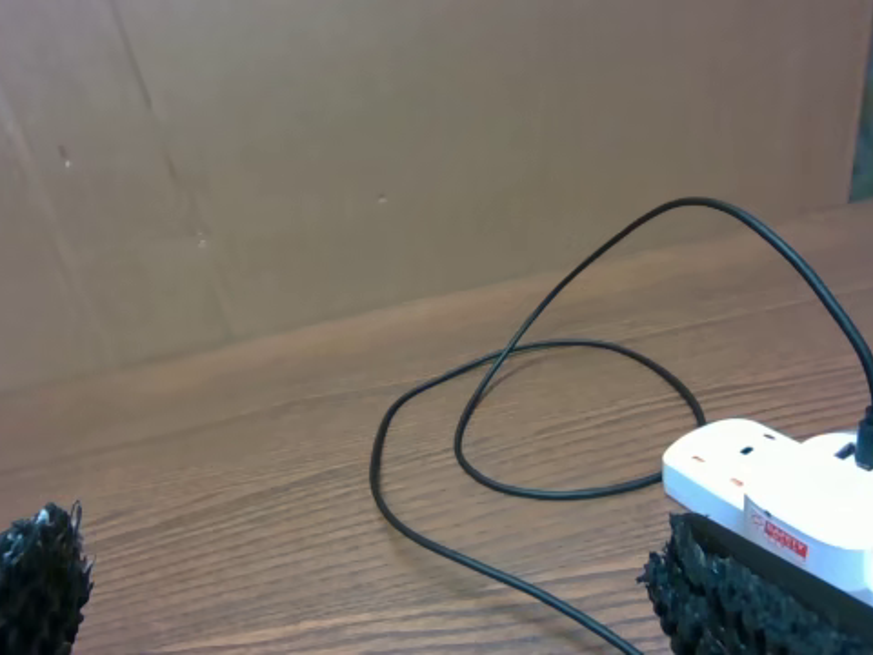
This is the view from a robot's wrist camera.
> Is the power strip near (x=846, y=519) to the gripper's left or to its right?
right
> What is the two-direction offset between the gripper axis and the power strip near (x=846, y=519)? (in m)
right 0.179 / down 0.092
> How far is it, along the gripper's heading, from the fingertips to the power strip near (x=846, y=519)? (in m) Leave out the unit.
0.104
